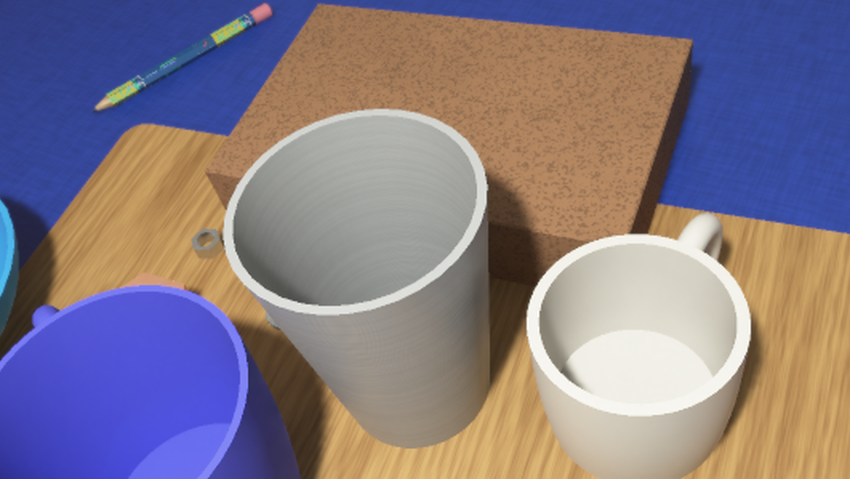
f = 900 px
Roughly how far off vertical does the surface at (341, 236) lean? 7°
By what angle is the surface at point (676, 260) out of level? 89°
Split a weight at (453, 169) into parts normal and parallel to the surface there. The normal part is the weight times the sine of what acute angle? 7°
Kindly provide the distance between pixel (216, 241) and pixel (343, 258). 10.5 centimeters
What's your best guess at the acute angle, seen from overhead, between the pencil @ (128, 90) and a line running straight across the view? 36°
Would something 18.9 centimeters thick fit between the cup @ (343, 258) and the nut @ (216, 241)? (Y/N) N
